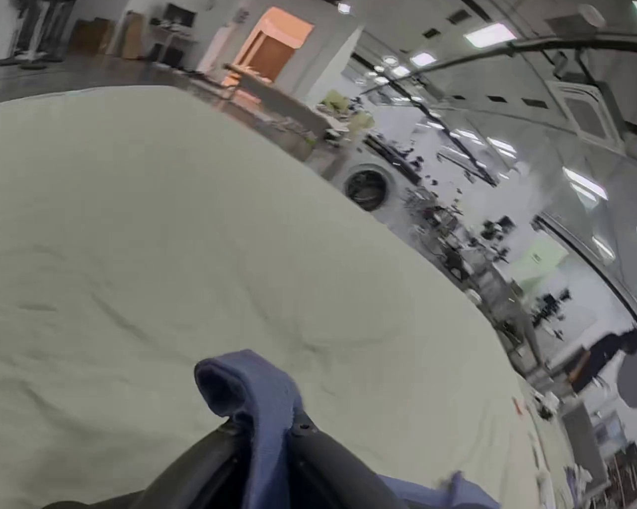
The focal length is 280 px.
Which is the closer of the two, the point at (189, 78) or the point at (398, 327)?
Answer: the point at (398, 327)
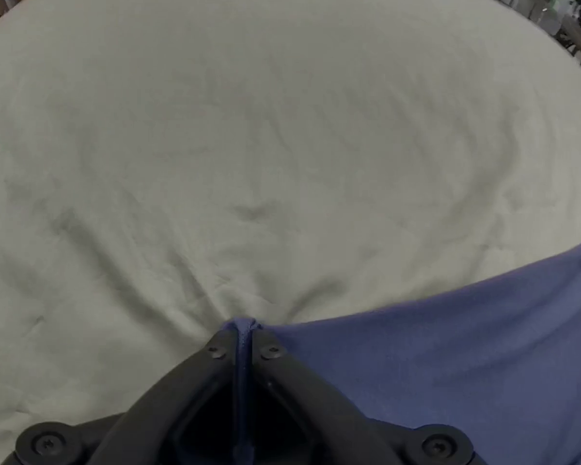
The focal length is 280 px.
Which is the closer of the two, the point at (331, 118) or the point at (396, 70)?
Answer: the point at (331, 118)
